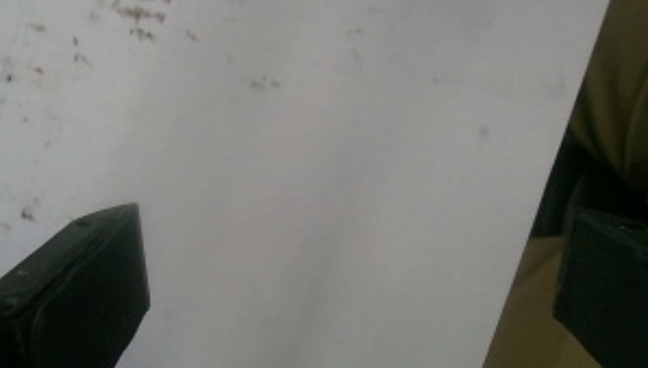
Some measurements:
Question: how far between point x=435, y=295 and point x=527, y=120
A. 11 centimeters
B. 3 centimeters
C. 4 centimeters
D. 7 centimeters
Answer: A.

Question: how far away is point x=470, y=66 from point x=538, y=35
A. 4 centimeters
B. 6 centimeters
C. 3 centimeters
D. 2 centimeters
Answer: A.

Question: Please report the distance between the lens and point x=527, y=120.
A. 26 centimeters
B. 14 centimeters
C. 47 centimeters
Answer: A.

